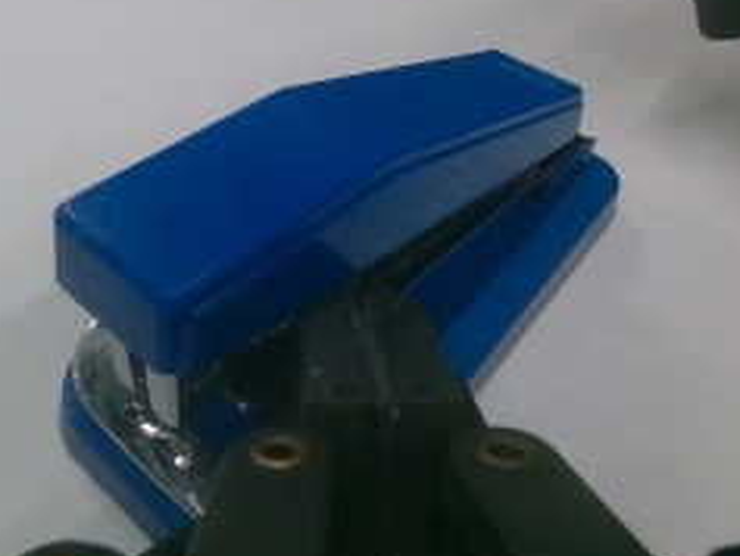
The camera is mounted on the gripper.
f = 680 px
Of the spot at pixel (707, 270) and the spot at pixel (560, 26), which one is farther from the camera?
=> spot at pixel (560, 26)
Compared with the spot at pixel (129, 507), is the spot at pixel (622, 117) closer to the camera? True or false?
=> false
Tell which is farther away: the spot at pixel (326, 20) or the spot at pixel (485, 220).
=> spot at pixel (326, 20)
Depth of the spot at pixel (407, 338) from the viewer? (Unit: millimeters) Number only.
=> 86
